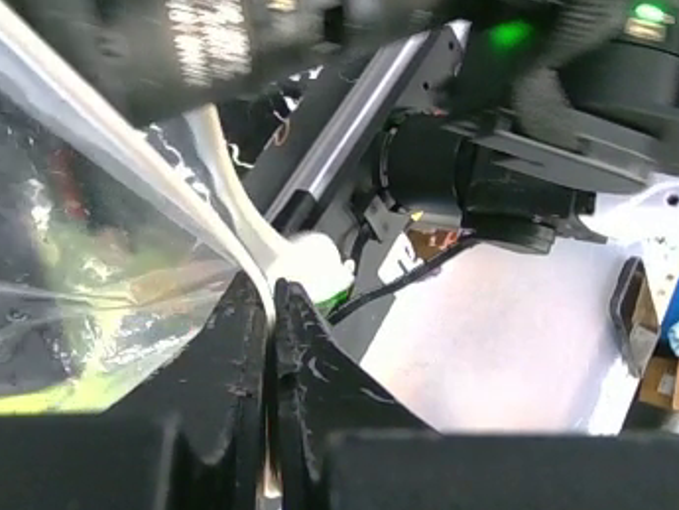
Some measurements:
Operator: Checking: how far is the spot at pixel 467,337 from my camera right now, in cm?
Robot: 61.9cm
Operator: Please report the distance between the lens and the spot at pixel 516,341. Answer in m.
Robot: 0.684m
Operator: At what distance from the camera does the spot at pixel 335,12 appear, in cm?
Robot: 17.5cm
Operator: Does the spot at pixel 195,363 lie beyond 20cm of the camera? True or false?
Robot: false
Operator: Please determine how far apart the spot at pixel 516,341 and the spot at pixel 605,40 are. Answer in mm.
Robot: 519mm
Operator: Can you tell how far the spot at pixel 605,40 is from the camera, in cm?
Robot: 18.7cm
